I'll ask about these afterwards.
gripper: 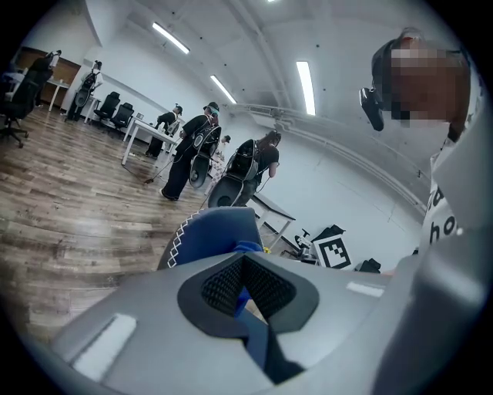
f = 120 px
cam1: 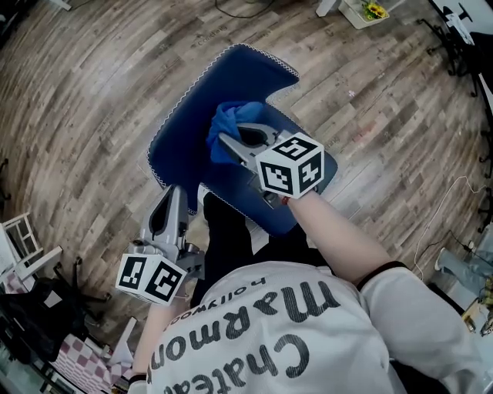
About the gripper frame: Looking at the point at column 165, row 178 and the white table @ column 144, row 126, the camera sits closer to the white table @ column 144, row 126.
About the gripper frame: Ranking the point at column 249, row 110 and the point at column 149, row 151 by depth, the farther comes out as the point at column 249, row 110.
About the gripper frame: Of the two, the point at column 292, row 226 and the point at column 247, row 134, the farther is the point at column 247, row 134.
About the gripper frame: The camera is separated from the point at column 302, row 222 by 2.9 meters.
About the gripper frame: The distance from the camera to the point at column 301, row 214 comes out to 3.0 meters.
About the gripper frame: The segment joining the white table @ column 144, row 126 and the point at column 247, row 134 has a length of 3.7 meters.
